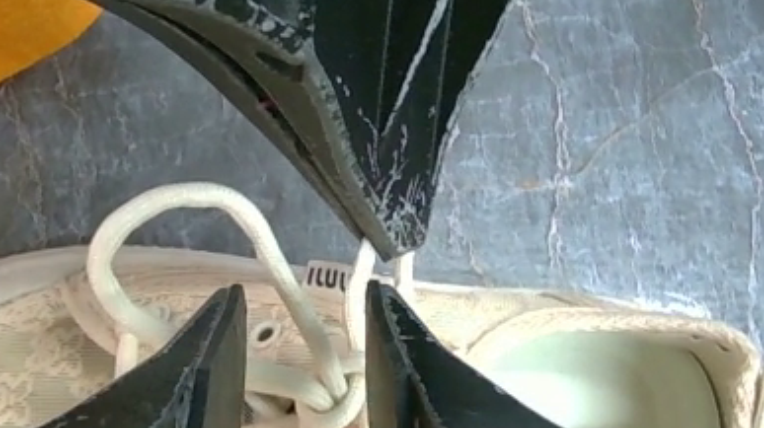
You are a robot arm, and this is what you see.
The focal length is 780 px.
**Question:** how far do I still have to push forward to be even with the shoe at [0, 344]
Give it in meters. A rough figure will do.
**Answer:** 0.02 metres

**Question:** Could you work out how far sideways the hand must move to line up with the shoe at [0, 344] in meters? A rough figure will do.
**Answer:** left 0.08 metres

